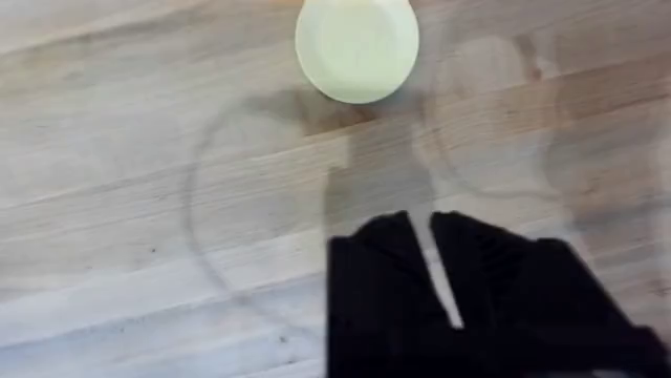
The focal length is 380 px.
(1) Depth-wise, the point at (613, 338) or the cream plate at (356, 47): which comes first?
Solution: The point at (613, 338)
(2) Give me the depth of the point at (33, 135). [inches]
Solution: Approximately 14.4 in
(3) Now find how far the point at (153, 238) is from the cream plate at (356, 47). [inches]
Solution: Approximately 10.8 in
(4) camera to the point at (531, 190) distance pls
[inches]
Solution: Approximately 15.2 in
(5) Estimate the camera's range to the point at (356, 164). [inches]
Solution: Approximately 14.9 in
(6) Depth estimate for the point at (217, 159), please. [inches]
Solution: Approximately 14.7 in
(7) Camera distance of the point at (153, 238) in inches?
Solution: Approximately 15.1 in
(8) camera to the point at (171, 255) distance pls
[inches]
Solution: Approximately 15.2 in
